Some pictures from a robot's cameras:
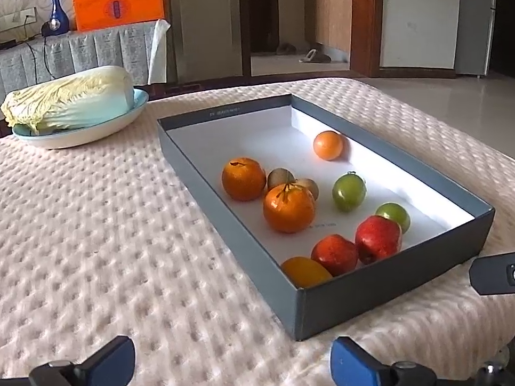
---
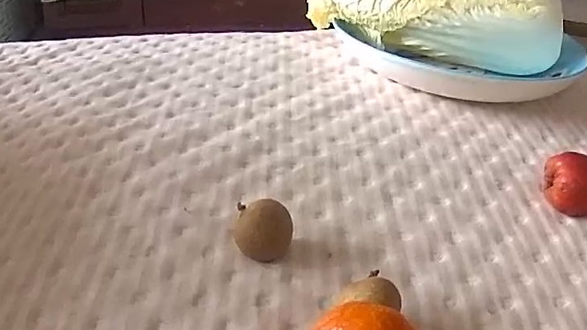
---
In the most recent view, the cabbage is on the right.
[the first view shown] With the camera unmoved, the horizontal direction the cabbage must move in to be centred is right.
